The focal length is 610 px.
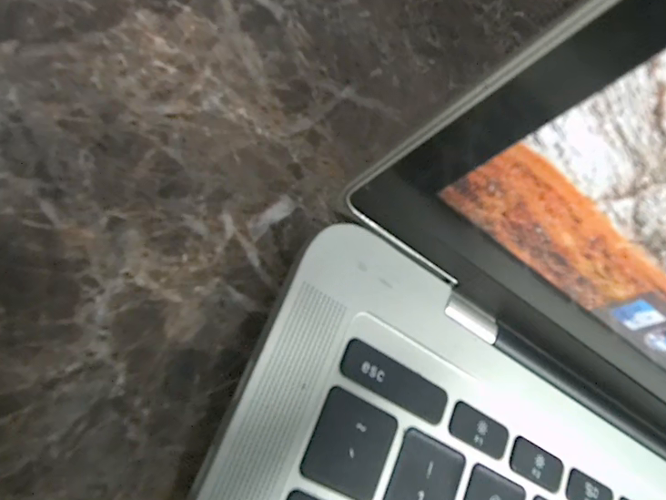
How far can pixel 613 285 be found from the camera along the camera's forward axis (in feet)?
0.400

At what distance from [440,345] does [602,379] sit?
5.1 cm

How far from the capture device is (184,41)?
119mm

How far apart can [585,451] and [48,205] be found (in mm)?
128

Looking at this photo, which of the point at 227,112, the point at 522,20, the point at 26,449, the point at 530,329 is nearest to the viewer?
the point at 26,449

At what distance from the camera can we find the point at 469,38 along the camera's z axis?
0.154 m

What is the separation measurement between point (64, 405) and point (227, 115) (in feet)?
0.183

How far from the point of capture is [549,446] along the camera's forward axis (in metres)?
0.141

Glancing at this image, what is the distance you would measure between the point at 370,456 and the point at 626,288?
61 mm

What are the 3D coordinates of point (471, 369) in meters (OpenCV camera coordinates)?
(0.031, 0.025, 0.133)

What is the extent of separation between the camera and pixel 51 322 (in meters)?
0.103

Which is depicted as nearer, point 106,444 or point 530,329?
point 106,444

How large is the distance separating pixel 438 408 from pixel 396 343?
0.65 inches

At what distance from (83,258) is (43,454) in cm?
2.9

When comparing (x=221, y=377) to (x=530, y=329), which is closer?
(x=221, y=377)

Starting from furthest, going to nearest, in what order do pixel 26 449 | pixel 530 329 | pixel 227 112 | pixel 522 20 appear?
pixel 522 20
pixel 530 329
pixel 227 112
pixel 26 449

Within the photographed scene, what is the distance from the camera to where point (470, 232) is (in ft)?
0.399

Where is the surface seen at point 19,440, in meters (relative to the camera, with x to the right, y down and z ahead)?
(-0.047, 0.027, 0.099)

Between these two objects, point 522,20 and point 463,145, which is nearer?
point 463,145

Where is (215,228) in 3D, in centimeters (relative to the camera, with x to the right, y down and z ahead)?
(-2.1, -0.4, 11.7)

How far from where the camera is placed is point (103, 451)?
10.4cm

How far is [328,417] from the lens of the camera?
4.57 inches

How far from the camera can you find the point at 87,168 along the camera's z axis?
0.355 feet
